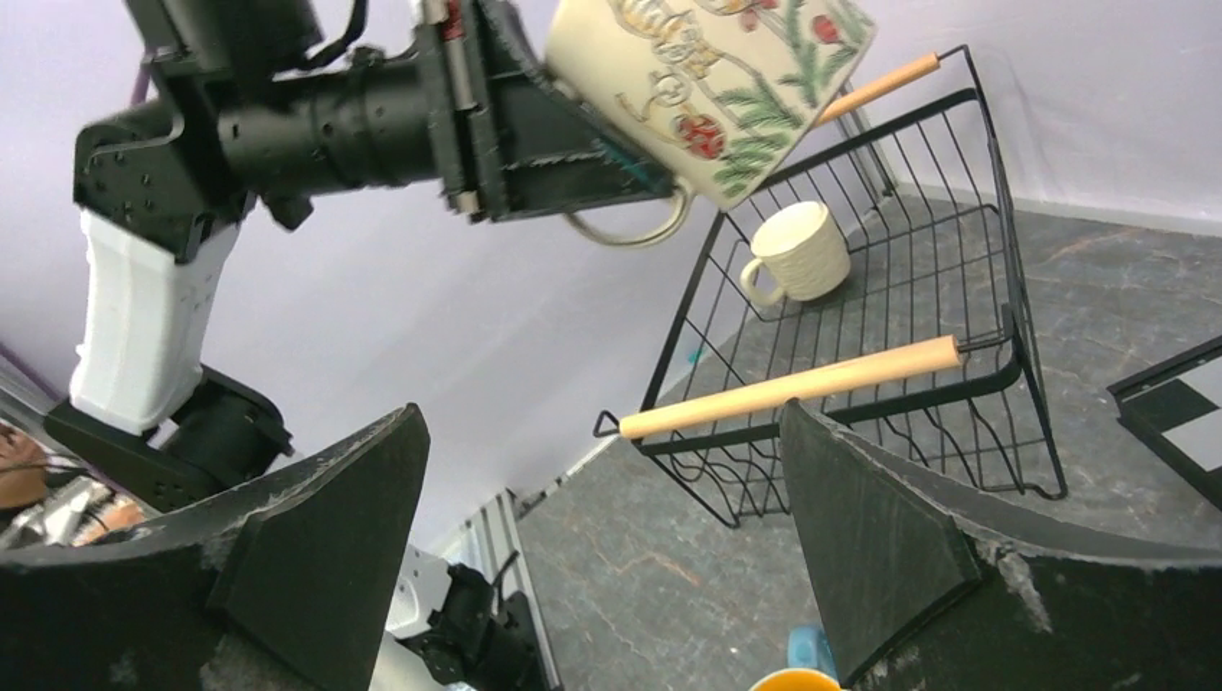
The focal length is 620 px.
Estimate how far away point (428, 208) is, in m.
0.762
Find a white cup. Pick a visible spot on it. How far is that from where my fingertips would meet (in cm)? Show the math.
Where the fingertips would meet: pixel (601, 417), depth ≈ 15.0 cm
White cup: pixel (800, 248), depth ≈ 71.8 cm
Ahead = object depth − fingertip depth = 71.8 − 15.0 = 56.8 cm
Right of the fingertips ≈ 22.4 cm
Down from the fingertips ≈ -13.1 cm
Distance = √(ahead² + right² + down²) = √(56.8² + 22.4² + (-13.1)²) = 62.4 cm
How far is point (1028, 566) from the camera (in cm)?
6.1
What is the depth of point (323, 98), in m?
0.276
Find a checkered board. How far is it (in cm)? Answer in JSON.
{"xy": [1169, 399], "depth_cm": 41.7}
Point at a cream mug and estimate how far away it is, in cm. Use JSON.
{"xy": [711, 75], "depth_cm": 24.2}
